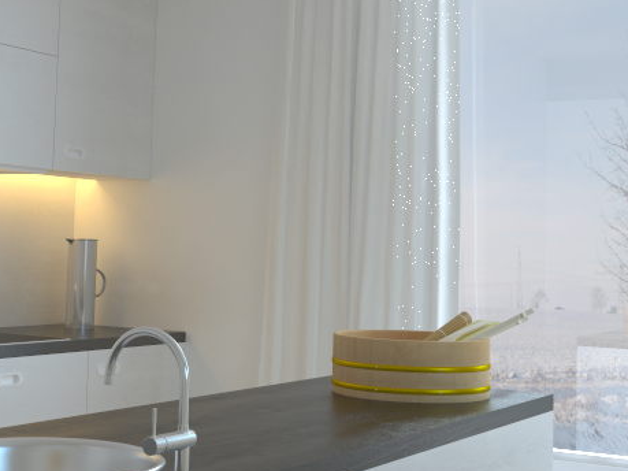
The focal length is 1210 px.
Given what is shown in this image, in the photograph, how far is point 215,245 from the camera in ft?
15.6

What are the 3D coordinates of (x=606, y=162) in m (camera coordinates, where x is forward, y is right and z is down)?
(4.11, 0.98, -0.25)

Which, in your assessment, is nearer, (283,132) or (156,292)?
(283,132)

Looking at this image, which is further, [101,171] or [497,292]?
[101,171]

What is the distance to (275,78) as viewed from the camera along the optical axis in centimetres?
463

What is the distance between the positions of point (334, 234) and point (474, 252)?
0.50m

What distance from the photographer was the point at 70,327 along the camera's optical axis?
4.79 m

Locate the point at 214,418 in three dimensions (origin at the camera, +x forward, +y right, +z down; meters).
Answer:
(2.40, -0.20, 0.36)

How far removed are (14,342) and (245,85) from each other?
1382 millimetres

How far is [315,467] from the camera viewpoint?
1958mm

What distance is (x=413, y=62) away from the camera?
4.26 meters

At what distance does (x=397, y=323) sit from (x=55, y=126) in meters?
1.42

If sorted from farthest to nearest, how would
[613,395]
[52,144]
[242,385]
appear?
1. [242,385]
2. [52,144]
3. [613,395]

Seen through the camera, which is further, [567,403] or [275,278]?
[275,278]

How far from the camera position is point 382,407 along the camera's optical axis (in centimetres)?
266

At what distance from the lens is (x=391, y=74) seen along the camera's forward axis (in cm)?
432

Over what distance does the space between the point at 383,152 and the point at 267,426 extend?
2.13 metres

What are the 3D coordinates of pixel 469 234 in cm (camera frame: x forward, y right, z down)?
(434, 55, 0)

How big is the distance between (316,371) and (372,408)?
5.86 feet

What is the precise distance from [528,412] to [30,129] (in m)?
2.20

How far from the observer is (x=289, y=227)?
178 inches

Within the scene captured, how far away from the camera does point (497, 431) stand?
269 cm

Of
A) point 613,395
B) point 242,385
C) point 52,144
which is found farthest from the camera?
point 242,385
